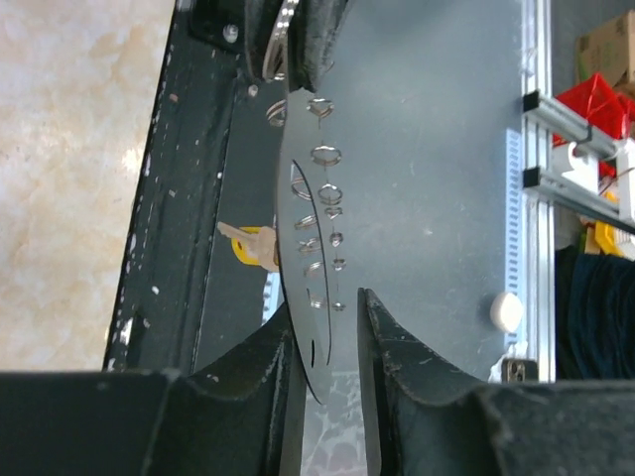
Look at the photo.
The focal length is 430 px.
(1) Looking at this photo, what's the depth of the point at (x=453, y=376) (centimeters)? Format: JSON
Solution: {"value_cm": 7.9}
(2) Looking at this photo, what's the depth of the point at (x=425, y=249) (centimeters)? Format: JSON
Solution: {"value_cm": 49.8}
(3) Looking at this photo, what's the depth of the point at (x=346, y=34) (centimeters)? Format: JSON
Solution: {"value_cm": 47.2}
(4) Looking at this photo, what's the depth of the point at (x=436, y=187) (centimeters)? Format: JSON
Solution: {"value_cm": 52.1}
(5) Looking at this photo, what's the depth of the point at (x=408, y=284) (centimeters)? Format: JSON
Solution: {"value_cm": 47.8}
(6) Looking at this photo, what's the depth of the point at (x=585, y=29) (centimeters)? Format: JSON
Solution: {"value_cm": 252.3}
(7) Tell me how far into the scene the point at (x=262, y=203) sits, measured from the camera. Give it in centimeters. Format: JSON
Solution: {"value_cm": 39.0}
